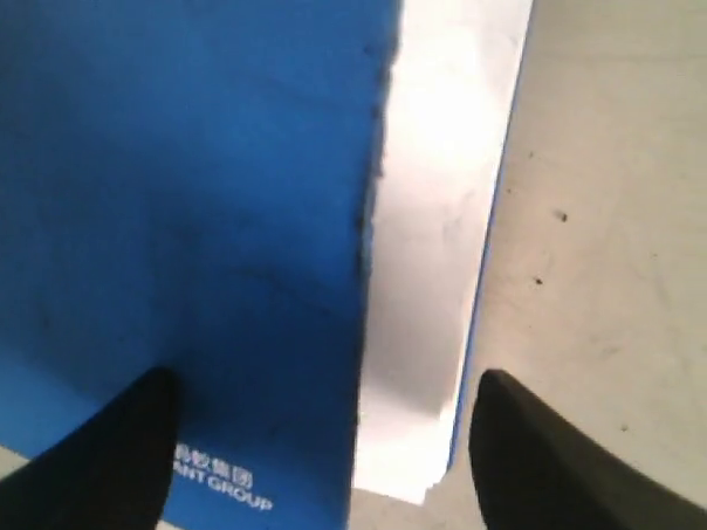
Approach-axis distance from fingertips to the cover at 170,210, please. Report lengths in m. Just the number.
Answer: 0.006
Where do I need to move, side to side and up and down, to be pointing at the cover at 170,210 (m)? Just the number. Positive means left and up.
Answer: (+0.030, +0.042)
